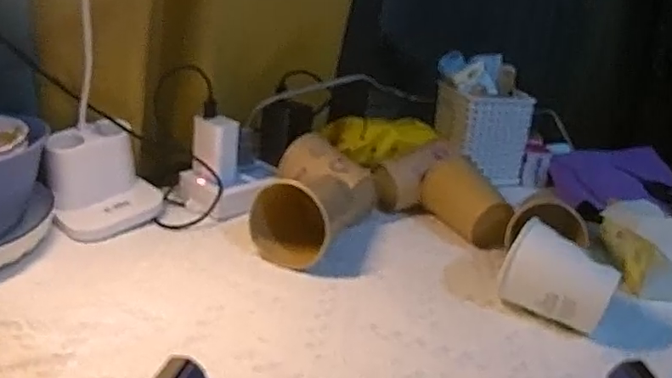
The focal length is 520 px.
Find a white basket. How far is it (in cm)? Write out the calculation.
Location: (488, 129)
Edges: (436, 128), (527, 141)
Apparent size = √((527 − 436)² + (141 − 128)²) = 92 px
Actual size ≈ 11.7 cm
Distance from the camera = focal length × actual size ÷ apparent size = 520 × 11.7 ÷ 92 = 66.1 cm
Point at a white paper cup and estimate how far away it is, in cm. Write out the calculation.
Location: (550, 279)
Edges: (538, 314), (577, 245)
Apparent size = √((577 − 538)² + (314 − 245)²) = 79 px
Actual size ≈ 6.0 cm
Distance from the camera = focal length × actual size ÷ apparent size = 520 × 6.0 ÷ 79 = 39.5 cm
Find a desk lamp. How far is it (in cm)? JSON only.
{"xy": [101, 199], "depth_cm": 43.2}
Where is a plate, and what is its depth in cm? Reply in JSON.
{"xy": [35, 225], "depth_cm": 34.5}
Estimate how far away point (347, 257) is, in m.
0.452
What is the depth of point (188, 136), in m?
0.497
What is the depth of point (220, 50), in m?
0.491
